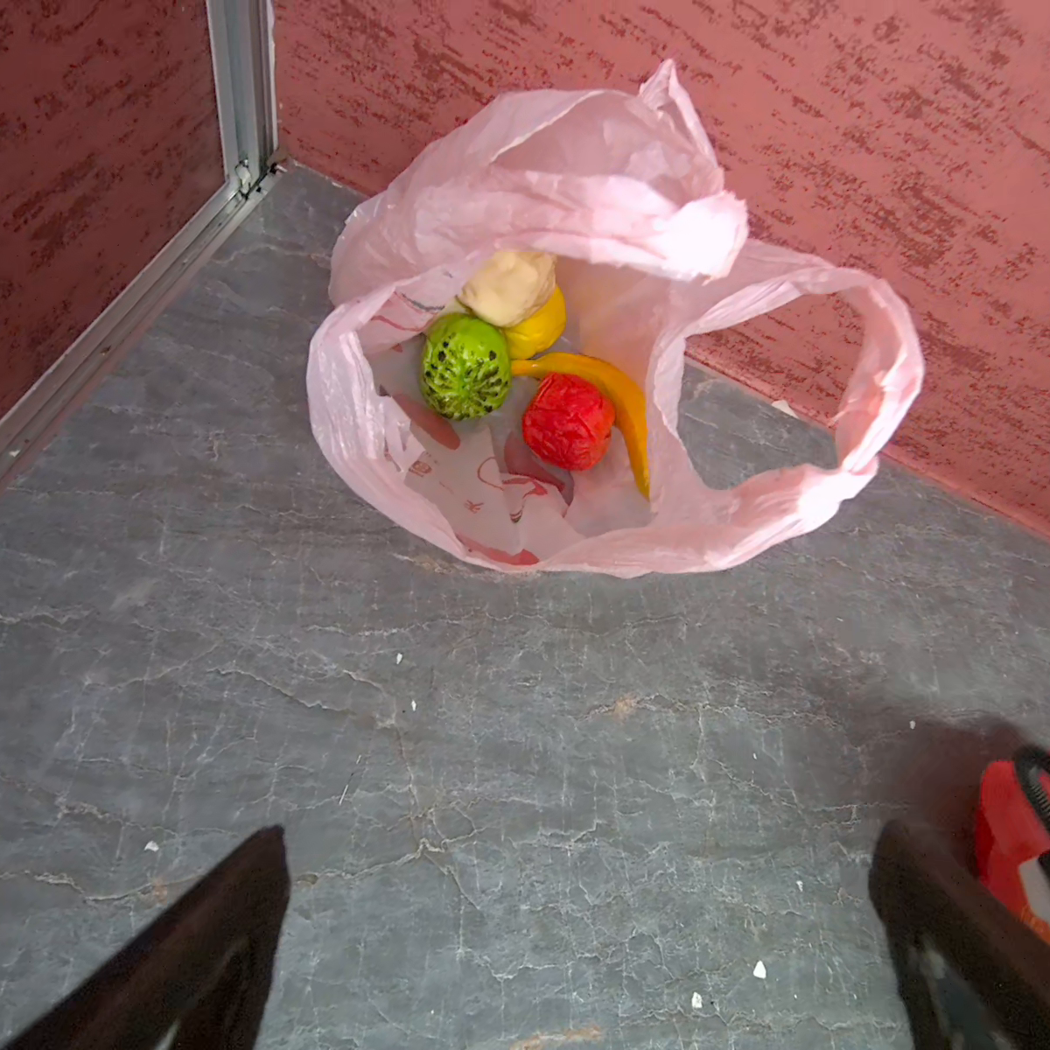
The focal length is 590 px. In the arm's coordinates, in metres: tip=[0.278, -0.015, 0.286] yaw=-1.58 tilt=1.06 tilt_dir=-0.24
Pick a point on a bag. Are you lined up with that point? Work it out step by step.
Bag: at (642, 213)
Where the gripper would land, going straight down: (381, 899)
Error right in the image ≈ 0.005 m
Error up in the image ≈ 0.119 m
Image right, in the arm's axes = (cos(yaw), sin(yaw)) = (cos(-1.58), sin(-1.58)) = (-0.009, -1.000)
Image up, in the arm's axes = (-sin(yaw), cos(yaw)) = (1.000, -0.009)
Move = error right · image right + error up · image up = 0.005 · (-0.009, -1.000) + 0.119 · (1.000, -0.009) = (0.119, -0.006) m
New position = tip + move = (0.278, -0.015) + (0.119, -0.006) = (0.397, -0.021) m
Length of the move = √(0.119² + (-0.006)²) = 0.119 m
Lined up (within 0.02 m)? 0.119 ≥ 0.02, so no
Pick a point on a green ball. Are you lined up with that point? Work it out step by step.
Green ball: at (467, 359)
Where the gripper would land, going straight down: (381, 899)
Error right in the image ≈ 0.004 m
Error up in the image ≈ 0.311 m
Image right, in the arm's axes = (cos(yaw), sin(yaw)) = (cos(-1.58), sin(-1.58)) = (-0.009, -1.000)
Image up, in the arm's axes = (-sin(yaw), cos(yaw)) = (1.000, -0.009)
Move = error right · image right + error up · image up = 0.004 · (-0.009, -1.000) + 0.311 · (1.000, -0.009) = (0.311, -0.007) m
New position = tip + move = (0.278, -0.015) + (0.311, -0.007) = (0.589, -0.022) m
Length of the move = √(0.311² + (-0.007)²) = 0.311 m
Lined up (within 0.02 m)? 0.311 ≥ 0.02, so no
